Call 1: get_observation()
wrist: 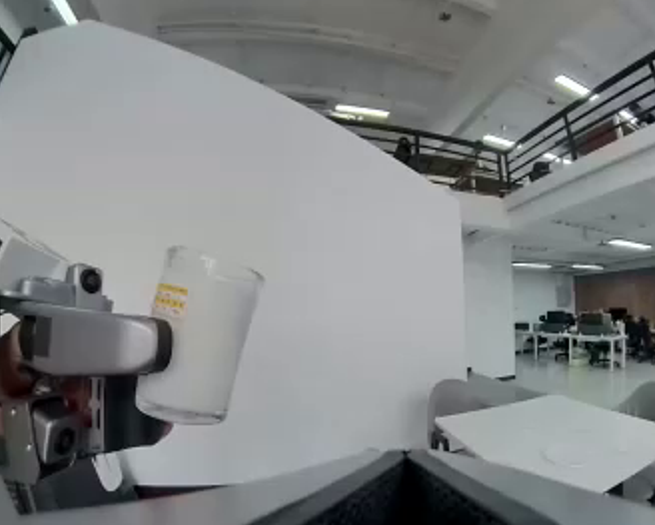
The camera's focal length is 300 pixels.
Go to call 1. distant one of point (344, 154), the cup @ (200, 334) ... point (344, 154)
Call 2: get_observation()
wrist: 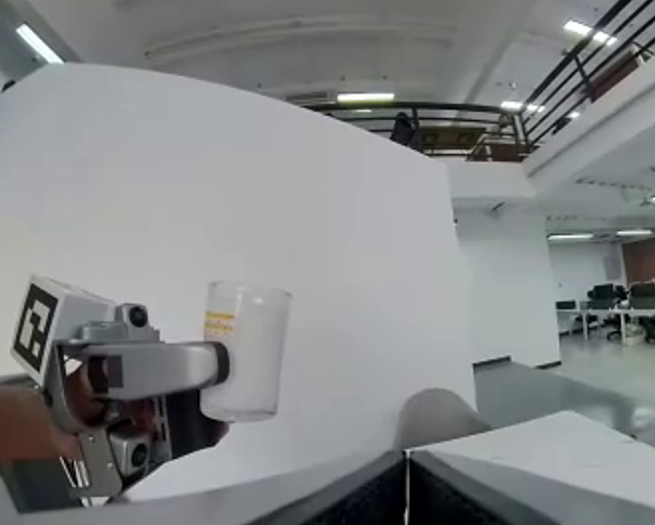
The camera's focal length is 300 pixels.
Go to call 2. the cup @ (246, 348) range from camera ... 0.18 meters
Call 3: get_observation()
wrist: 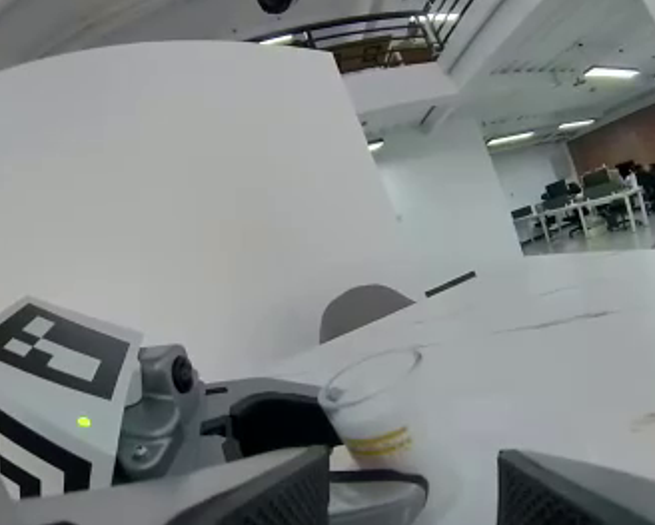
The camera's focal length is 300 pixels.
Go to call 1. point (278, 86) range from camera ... 6.67 meters
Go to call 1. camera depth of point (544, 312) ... 6.06 meters
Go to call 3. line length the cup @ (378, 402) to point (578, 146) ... 7.26 meters
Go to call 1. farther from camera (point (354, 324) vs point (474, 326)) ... point (474, 326)
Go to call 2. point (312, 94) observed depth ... 6.71 meters
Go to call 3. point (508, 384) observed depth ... 0.21 meters
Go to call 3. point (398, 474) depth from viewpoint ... 0.12 meters
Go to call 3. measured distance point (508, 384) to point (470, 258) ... 4.59 meters
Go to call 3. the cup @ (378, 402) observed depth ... 0.12 meters
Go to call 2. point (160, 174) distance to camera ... 1.81 meters
